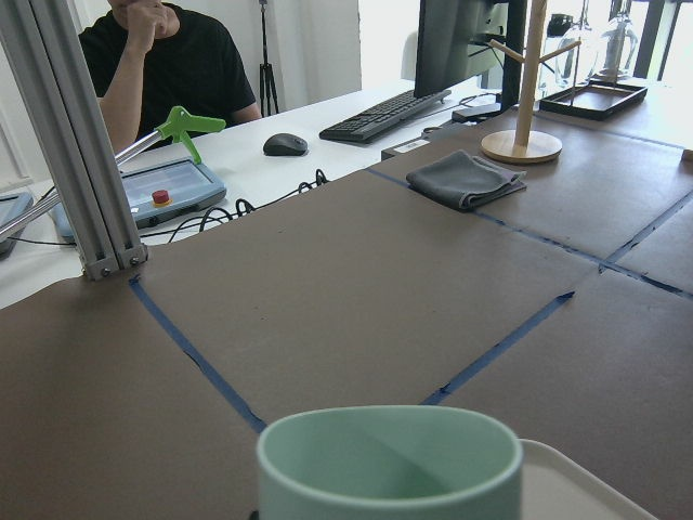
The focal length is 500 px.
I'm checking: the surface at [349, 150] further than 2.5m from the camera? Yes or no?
no

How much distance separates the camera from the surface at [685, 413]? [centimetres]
about 37.2cm

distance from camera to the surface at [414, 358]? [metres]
about 0.441m

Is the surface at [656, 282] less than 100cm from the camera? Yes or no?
yes

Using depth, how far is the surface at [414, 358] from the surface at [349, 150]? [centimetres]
about 79.7cm

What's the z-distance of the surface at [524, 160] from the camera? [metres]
about 0.783m

